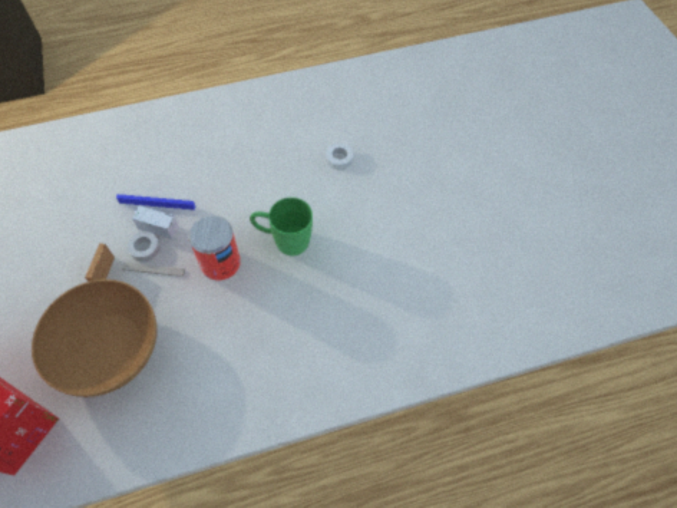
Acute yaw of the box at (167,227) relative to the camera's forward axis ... 77 deg
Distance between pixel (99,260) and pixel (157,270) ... 9.9 centimeters
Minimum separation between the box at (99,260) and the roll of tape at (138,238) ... 2.9 centimeters
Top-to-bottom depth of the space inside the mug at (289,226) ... 8.2 centimeters
